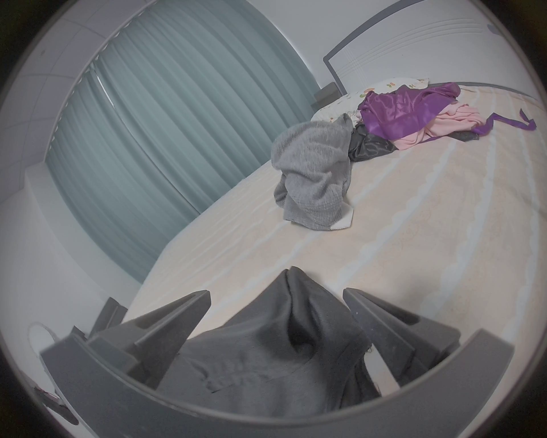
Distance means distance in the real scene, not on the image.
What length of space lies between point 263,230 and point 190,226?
0.913 meters

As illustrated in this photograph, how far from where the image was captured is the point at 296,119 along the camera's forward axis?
48.67 inches

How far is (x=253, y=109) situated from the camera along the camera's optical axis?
111.4 cm

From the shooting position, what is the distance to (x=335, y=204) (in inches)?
6.32

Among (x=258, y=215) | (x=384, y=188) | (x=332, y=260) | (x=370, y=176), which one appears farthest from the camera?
(x=258, y=215)

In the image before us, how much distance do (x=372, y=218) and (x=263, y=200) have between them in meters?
0.311

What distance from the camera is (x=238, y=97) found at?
103.6 cm

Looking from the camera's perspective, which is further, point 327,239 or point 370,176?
point 370,176

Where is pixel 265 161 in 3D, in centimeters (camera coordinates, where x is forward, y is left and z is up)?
(133.1, 7.5, 53.8)

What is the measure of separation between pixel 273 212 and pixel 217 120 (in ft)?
4.067

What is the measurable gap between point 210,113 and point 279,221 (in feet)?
4.323

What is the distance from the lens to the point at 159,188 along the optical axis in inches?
48.46

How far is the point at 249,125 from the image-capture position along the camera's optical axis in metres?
1.167

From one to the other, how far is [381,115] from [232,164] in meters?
1.261

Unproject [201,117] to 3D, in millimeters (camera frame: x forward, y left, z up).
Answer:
(1050, 620, 883)

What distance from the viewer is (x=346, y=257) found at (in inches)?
5.64

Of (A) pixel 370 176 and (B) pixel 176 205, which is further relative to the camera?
(B) pixel 176 205

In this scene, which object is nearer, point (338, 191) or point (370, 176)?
point (338, 191)

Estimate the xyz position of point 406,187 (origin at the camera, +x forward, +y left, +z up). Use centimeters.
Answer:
(15.1, -17.6, 4.1)

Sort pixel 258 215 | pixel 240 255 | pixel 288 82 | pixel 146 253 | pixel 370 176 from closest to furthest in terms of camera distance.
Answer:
pixel 370 176
pixel 240 255
pixel 258 215
pixel 288 82
pixel 146 253

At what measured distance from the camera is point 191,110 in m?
1.001

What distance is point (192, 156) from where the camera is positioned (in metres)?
1.182

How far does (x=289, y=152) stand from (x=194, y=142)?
1.286 meters
